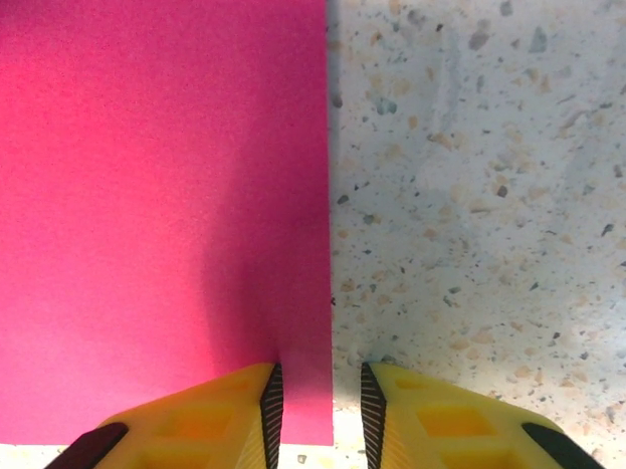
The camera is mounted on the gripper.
Query: Distance of the spot at pixel 54,229 relative to the spot at pixel 558,236 in centimeters?
Result: 10.4
Query: Depth estimate for the spot at pixel 54,229, please. Measure in centimeters.
Result: 8.5
Query: What is the distance between the spot at pixel 612,446 and the spot at pixel 564,424, measured point to point in centimeters?
Result: 1.4
Query: Say the depth of the spot at pixel 612,446. Measure in centimeters.
Result: 9.3
Query: What's the distance from my viewpoint to the spot at pixel 350,238 in centimeters?
Result: 8.0
